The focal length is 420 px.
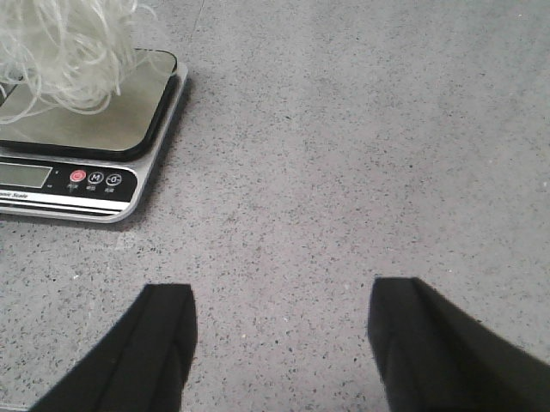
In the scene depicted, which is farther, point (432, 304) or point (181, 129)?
point (181, 129)

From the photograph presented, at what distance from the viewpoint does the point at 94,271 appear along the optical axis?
0.310 m

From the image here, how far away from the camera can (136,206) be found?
325 millimetres

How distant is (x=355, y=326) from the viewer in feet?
0.943

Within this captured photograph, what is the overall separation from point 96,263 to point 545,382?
0.302 m

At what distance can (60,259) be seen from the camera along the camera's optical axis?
315 mm

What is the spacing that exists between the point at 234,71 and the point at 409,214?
9.72 inches

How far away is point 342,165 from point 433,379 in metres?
0.313

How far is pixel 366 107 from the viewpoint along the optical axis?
43.2cm

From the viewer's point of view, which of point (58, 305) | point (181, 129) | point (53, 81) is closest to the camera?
point (58, 305)

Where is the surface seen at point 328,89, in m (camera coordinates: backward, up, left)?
(-0.450, 0.113, -0.060)

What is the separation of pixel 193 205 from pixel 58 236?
0.342ft

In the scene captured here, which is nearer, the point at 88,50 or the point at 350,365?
the point at 350,365

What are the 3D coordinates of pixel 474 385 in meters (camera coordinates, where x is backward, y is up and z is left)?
(-0.073, -0.033, -0.035)

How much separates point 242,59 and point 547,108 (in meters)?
0.325

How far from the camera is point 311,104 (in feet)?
1.425

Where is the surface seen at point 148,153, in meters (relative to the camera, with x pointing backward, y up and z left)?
(-0.355, 0.036, 0.104)

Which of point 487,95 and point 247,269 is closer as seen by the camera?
point 247,269

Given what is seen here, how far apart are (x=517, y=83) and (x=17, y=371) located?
1.709 ft

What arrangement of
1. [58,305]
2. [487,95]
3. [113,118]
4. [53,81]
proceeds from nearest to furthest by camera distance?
[58,305] < [53,81] < [113,118] < [487,95]

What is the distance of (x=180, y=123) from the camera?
41.2 centimetres

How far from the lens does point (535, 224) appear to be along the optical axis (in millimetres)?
344

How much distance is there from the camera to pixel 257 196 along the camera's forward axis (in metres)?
0.356
